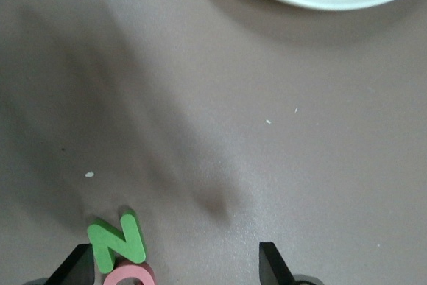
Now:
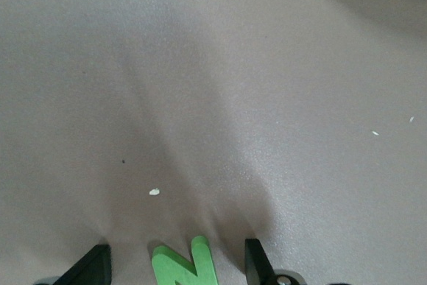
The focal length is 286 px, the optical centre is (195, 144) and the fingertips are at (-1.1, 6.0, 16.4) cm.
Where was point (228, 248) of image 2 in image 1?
[153, 219]
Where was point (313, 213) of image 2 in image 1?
[235, 191]
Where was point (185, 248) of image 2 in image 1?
[115, 219]
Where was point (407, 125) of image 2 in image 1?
[293, 115]
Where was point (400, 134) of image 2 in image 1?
[289, 122]
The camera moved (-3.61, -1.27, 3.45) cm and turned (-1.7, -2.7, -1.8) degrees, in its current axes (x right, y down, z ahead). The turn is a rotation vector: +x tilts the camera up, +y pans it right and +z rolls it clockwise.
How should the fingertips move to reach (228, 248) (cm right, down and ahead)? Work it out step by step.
Match in image 1: (153, 219)
Lens distortion: small
Without the rotation = (153, 219) rotated by (1.7, 2.7, 1.8) degrees = (165, 208)
Parallax in x = 165 - 228 = -63 px
Pixels from centre = 165 - 195 = -30 px
Depth = (focal length * move right - pixels from centre * move ahead) / parallax = (286 * (-3.61) - (-30) * 3.45) / (-63) = (-1032.46 - (-103.5)) / (-63) = -928.96 / (-63) = 14.7 cm
Right of the camera = (x - centre x) * depth / focal length = (228 - 195) * 14.7 / 286 = 1.7 cm
Down from the camera = (y - centre y) * depth / focal length = (248 - 144) * 14.7 / 286 = 5.3 cm
From the fingertips = (right, down, depth) - fingertips = (1.7, 5.3, 14.7) - (-1.1, 6.0, 16.4) = (2.8, -0.7, -1.7) cm
Is that point where the fingertips would close? maybe
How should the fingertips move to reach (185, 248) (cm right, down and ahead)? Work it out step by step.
Match in image 1: (115, 219)
Lens distortion: small
Without the rotation = (115, 219) rotated by (1.7, 2.7, 1.8) degrees = (128, 207)
Parallax in x = 128 - 185 = -57 px
Pixels from centre = 128 - 195 = -67 px
Depth = (focal length * move right - pixels from centre * move ahead) / parallax = (286 * (-3.61) - (-67) * 3.45) / (-57) = (-1032.46 - (-231.15)) / (-57) = -801.31 / (-57) = 14.1 cm
Right of the camera = (x - centre x) * depth / focal length = (185 - 195) * 14.1 / 286 = -0.5 cm
Down from the camera = (y - centre y) * depth / focal length = (248 - 144) * 14.1 / 286 = 5.1 cm
From the fingertips = (right, down, depth) - fingertips = (-0.5, 5.1, 14.1) - (-1.1, 6.0, 16.4) = (0.6, -0.9, -2.3) cm
Is that point where the fingertips would close? maybe
